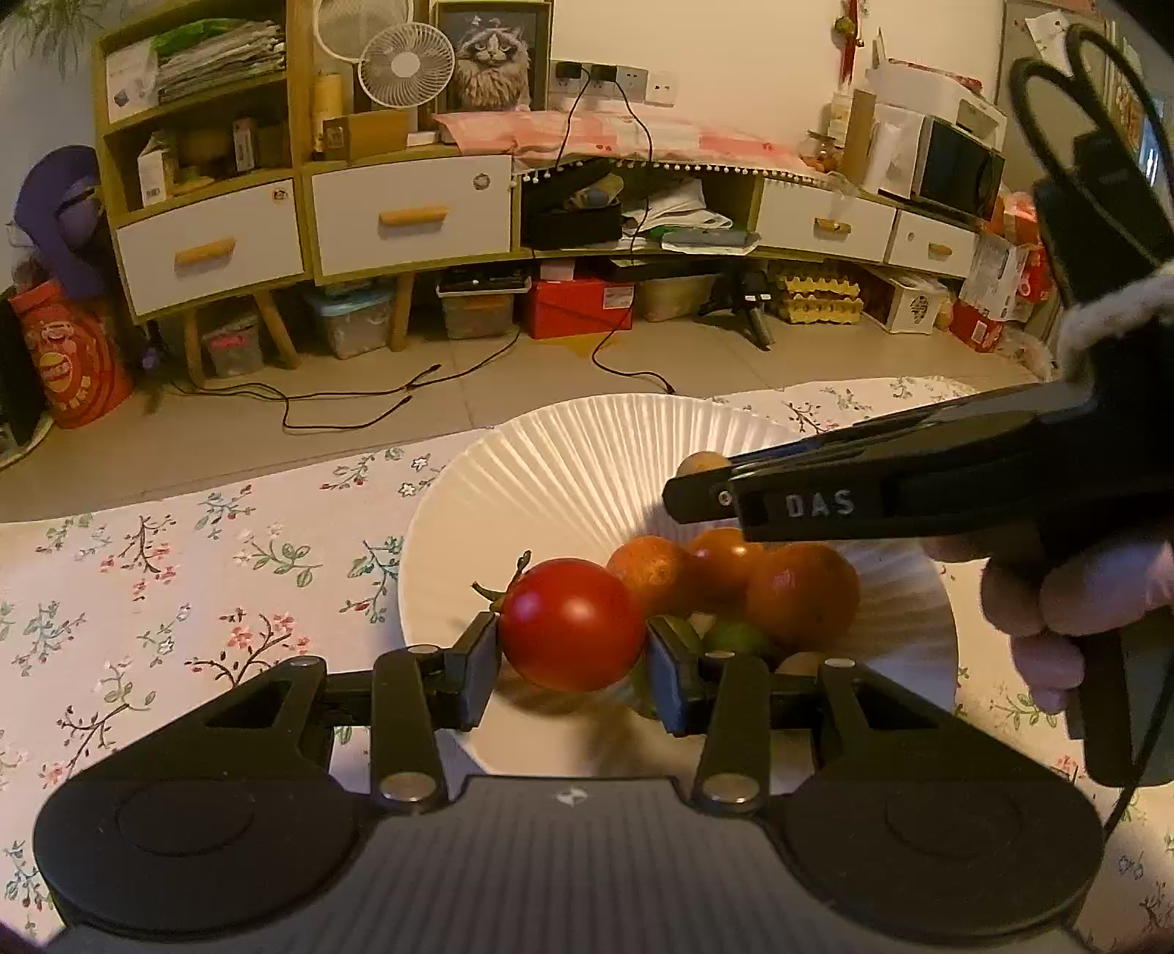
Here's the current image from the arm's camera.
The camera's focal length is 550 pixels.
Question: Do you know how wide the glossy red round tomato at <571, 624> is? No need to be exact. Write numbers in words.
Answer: Four centimetres.

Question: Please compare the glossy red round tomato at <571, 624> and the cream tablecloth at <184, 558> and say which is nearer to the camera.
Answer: The glossy red round tomato.

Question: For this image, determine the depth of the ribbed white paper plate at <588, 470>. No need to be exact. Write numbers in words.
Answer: Twenty-four centimetres.

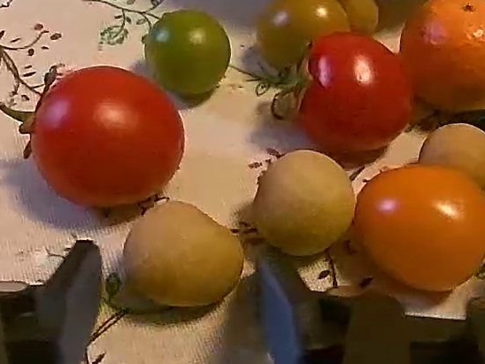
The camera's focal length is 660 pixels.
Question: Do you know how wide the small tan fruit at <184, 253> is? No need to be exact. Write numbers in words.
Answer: Three centimetres.

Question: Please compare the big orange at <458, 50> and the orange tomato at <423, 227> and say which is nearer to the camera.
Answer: The orange tomato.

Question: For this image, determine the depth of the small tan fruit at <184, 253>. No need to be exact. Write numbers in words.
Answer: Fifteen centimetres.

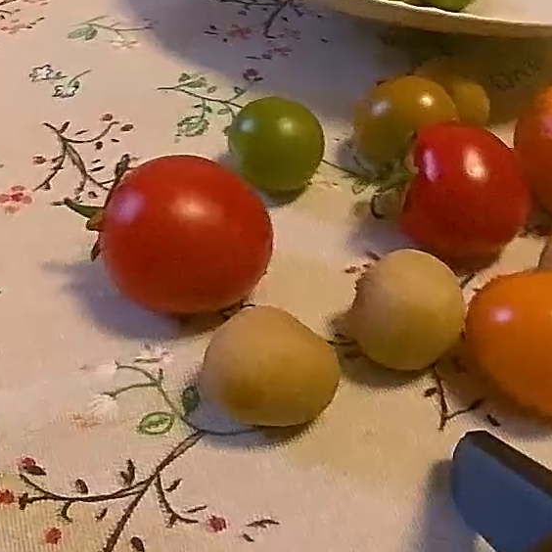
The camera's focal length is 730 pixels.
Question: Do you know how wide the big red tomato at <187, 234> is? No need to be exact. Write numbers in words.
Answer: Four centimetres.

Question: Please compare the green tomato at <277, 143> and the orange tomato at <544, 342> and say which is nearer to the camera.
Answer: The orange tomato.

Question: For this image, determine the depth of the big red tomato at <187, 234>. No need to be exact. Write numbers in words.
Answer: Sixteen centimetres.

